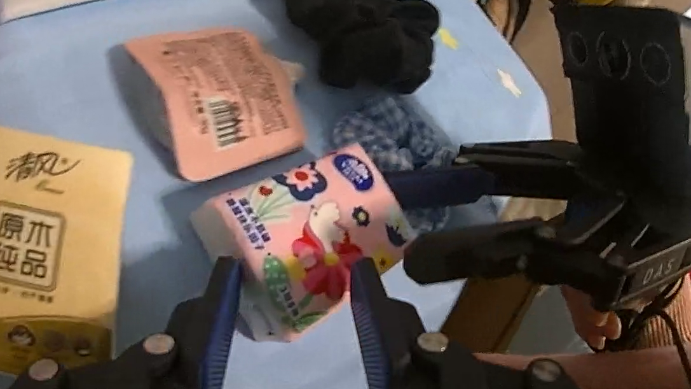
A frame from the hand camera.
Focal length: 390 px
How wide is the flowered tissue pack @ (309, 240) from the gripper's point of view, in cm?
5.0 cm
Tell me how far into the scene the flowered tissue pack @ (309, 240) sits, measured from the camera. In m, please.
0.130 m
